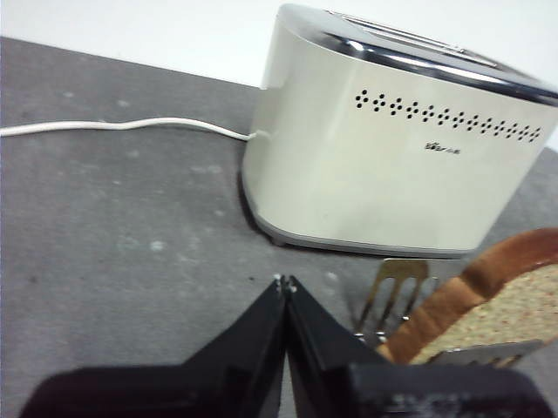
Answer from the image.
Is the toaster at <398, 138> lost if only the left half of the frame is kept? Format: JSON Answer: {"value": "yes"}
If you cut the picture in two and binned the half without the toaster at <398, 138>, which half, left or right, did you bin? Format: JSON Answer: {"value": "left"}
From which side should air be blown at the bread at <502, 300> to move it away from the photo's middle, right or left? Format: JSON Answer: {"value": "left"}
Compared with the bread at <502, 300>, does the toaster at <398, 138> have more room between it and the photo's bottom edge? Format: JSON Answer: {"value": "yes"}
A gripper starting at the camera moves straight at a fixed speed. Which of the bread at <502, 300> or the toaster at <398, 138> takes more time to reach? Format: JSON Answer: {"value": "the toaster"}
